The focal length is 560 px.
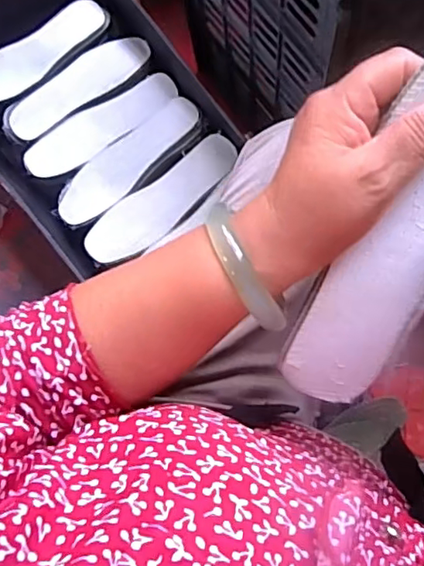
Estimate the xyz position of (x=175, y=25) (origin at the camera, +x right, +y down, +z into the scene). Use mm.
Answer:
(-59, -418, 934)

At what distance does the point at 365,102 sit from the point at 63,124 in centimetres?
63.6

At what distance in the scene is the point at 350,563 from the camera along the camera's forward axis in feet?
0.81

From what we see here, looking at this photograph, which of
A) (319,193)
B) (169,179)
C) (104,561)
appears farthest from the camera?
(169,179)

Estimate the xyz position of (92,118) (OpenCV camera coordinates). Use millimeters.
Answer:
(-168, -232, 813)

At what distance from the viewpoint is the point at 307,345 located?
0.31 m

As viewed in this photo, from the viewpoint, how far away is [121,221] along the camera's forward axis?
2.511 ft

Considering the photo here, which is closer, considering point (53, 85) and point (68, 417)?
point (68, 417)

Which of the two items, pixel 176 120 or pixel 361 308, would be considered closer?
pixel 361 308

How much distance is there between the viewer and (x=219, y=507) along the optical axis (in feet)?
0.78

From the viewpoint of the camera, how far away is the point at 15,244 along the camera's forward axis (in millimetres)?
906

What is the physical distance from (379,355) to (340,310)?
0.119 ft

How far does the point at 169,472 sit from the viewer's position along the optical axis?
248mm

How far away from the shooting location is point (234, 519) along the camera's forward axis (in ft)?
0.78

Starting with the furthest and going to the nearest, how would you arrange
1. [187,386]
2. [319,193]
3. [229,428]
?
[187,386] > [229,428] > [319,193]

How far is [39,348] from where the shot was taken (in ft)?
0.98

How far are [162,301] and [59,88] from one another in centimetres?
65.6

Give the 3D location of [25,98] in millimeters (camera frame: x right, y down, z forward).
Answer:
(-266, -263, 830)

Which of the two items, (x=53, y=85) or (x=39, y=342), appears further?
(x=53, y=85)

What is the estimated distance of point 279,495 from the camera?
10.10 inches

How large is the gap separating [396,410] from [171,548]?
0.66 meters

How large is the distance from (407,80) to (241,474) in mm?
198

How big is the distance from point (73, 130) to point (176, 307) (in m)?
0.60
